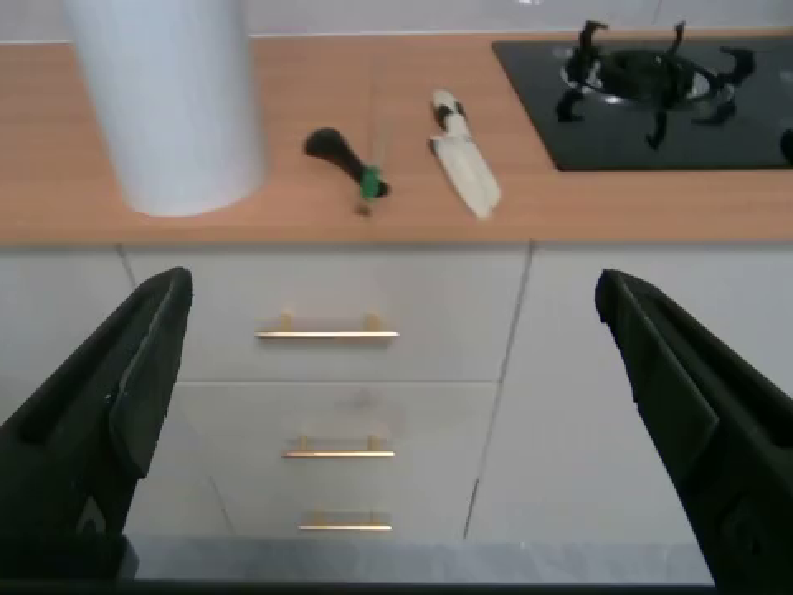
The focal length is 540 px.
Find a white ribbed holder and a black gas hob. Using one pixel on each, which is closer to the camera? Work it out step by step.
White ribbed holder: at (167, 101), depth ≈ 42.1 cm
Black gas hob: at (691, 91), depth ≈ 64.8 cm
Depths: 42.1 < 64.8
Closer to the camera: white ribbed holder
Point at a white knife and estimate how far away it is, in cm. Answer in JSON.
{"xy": [461, 152], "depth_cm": 53.9}
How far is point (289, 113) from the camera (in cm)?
64.5
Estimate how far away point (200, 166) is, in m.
0.462
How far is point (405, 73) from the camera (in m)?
0.730
